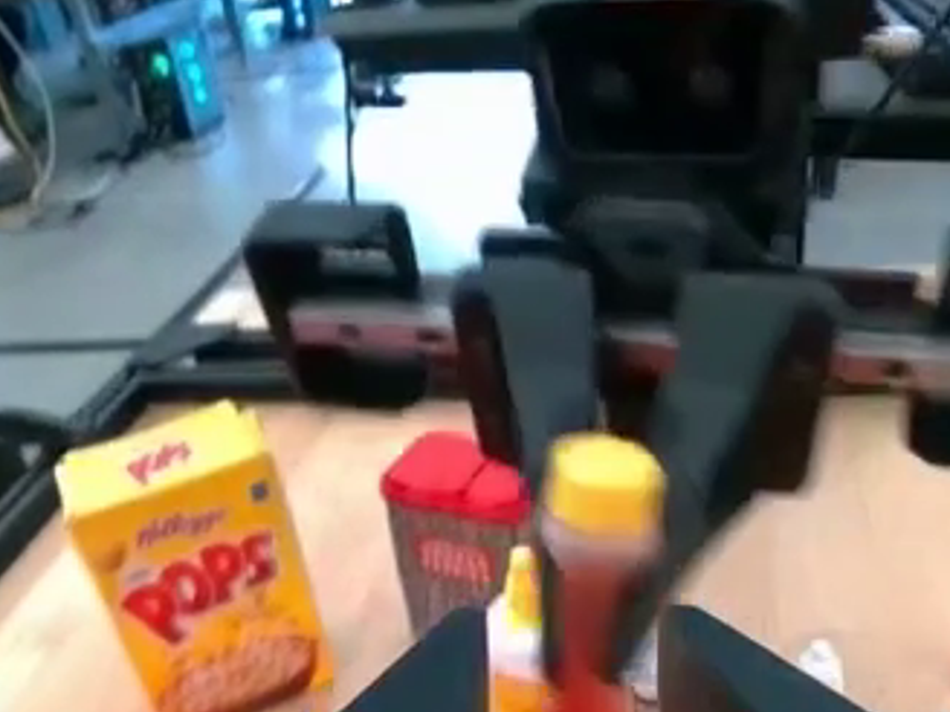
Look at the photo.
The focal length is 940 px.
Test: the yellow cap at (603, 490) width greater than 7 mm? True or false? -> True
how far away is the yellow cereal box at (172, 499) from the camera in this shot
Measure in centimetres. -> Roughly 32.3 cm
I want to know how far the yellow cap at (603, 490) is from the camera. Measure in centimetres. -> Roughly 14.1 cm
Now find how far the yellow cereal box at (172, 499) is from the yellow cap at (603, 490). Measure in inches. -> Roughly 8.7 in
